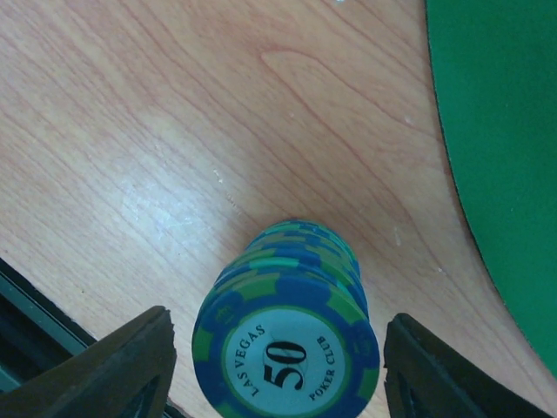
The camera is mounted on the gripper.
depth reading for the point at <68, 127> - 121 mm
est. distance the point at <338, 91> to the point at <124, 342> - 94 mm
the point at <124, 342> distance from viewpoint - 69 mm
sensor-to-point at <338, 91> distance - 113 mm
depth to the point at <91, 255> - 130 mm
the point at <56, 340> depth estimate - 144 mm
